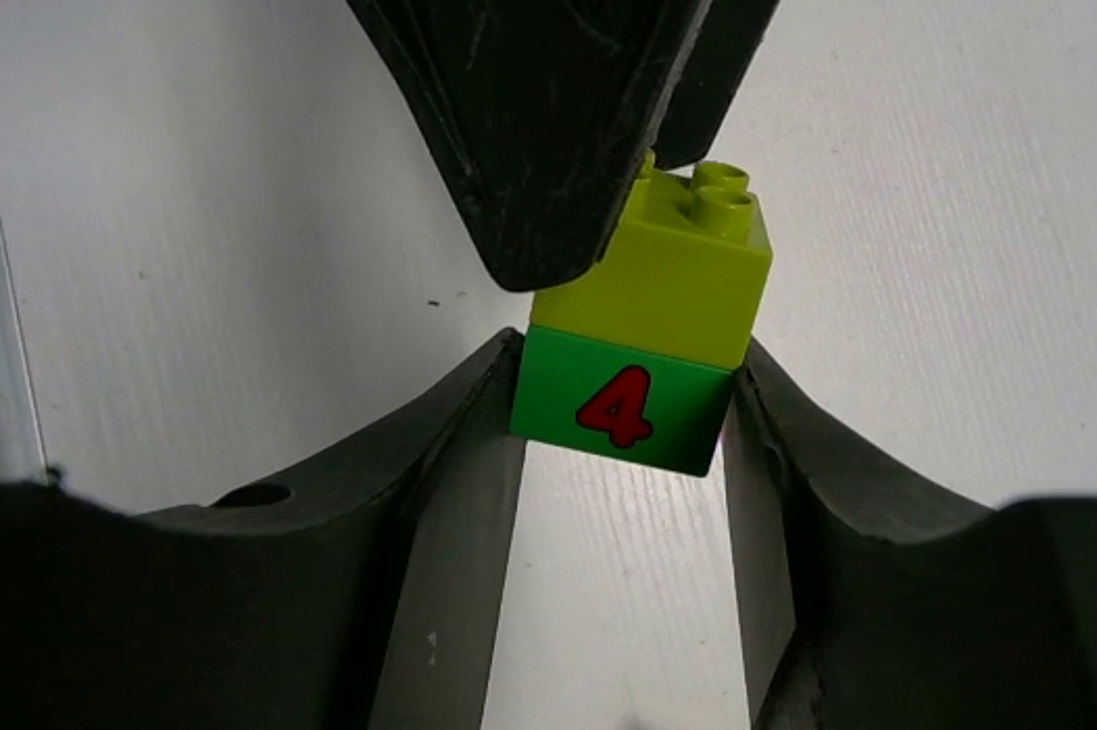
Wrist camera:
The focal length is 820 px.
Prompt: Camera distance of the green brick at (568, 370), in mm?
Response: 121 mm.

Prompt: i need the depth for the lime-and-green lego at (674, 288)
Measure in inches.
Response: 4.6 in.

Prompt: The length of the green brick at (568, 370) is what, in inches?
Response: 1.2 in.

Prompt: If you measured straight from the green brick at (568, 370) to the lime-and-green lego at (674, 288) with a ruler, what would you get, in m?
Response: 0.020 m.

